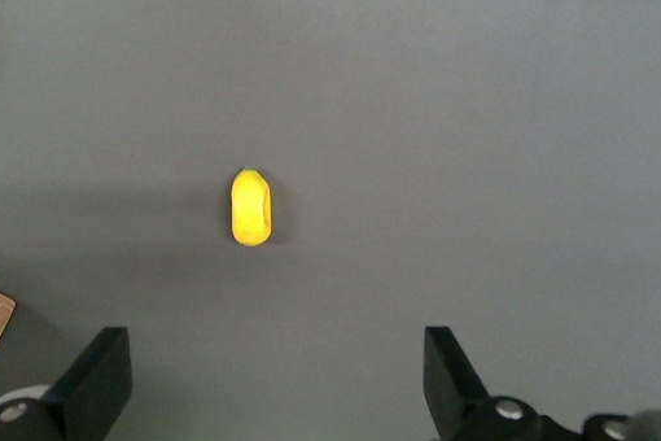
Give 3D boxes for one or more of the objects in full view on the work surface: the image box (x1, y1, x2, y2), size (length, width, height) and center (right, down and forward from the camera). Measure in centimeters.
1. yellow object: [231, 169, 271, 246], [8.0, 3.9, 5.3], [-8.8, -1.7, 56.3] cm

